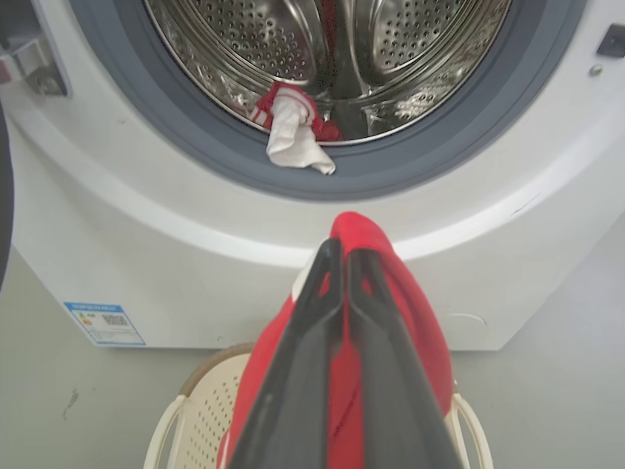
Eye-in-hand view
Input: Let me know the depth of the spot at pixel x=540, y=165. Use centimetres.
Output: about 31.0 cm
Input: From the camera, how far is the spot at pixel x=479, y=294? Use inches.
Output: about 16.9 in
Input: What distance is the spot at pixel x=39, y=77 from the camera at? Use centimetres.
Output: about 27.6 cm
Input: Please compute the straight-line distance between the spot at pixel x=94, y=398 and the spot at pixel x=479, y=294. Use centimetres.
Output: about 53.7 cm
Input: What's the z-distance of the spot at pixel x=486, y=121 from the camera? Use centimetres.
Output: about 28.5 cm
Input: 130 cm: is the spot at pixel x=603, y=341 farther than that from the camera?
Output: no
